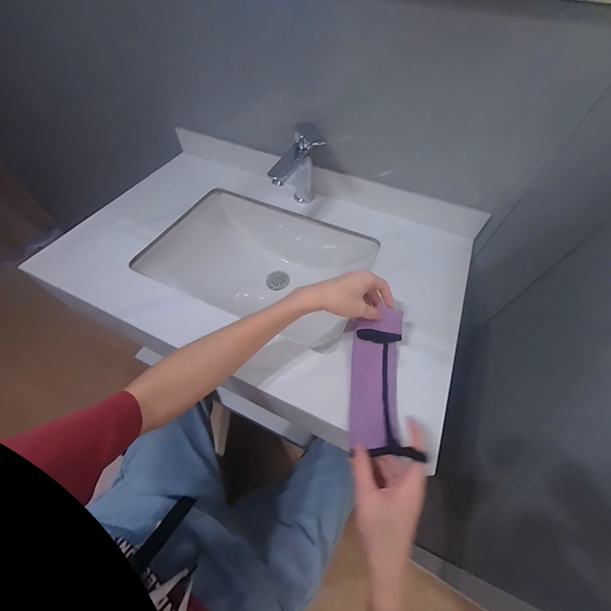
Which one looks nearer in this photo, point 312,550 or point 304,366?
point 304,366

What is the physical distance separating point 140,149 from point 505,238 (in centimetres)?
86.4

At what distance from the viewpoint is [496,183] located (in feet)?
1.96

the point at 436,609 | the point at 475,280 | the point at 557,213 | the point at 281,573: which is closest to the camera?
the point at 281,573

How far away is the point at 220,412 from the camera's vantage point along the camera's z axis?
3.793ft

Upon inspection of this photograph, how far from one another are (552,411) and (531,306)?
0.25m

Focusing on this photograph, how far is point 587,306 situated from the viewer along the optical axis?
451 millimetres

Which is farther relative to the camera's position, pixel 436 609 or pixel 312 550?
pixel 436 609

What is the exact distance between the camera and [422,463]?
0.29 m

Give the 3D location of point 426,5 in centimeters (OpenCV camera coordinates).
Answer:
(20.4, -50.3, 44.7)

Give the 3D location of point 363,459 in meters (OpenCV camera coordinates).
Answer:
(0.071, 0.186, 0.323)

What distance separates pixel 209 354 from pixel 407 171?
60.9 cm

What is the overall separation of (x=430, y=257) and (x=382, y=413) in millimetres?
341

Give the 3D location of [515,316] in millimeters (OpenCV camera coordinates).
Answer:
(509, 28, 647)

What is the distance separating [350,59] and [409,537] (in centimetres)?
71.1

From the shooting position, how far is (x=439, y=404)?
0.40m

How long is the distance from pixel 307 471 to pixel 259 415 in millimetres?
253

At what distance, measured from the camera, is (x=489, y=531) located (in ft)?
1.52

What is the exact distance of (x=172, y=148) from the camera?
71.4 centimetres

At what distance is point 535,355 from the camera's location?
53.7cm

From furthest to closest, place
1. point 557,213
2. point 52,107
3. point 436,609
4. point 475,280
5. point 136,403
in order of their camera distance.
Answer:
point 436,609 → point 475,280 → point 557,213 → point 52,107 → point 136,403

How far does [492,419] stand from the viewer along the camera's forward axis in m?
0.58

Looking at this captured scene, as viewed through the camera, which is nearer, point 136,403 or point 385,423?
point 136,403
